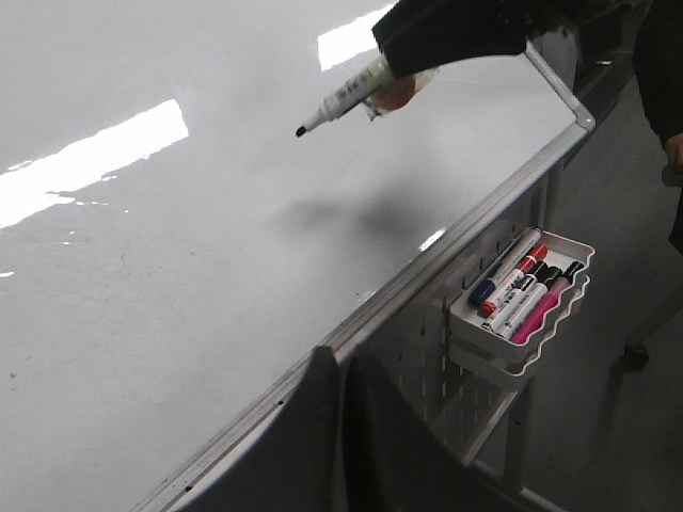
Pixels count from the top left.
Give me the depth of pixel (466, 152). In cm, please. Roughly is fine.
47 cm
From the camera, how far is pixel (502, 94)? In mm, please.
528 mm
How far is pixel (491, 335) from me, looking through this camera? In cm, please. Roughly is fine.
53 cm
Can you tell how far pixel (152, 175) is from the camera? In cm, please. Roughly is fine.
32 cm
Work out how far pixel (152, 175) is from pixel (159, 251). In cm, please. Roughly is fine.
5 cm
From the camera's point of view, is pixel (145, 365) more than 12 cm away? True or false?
true
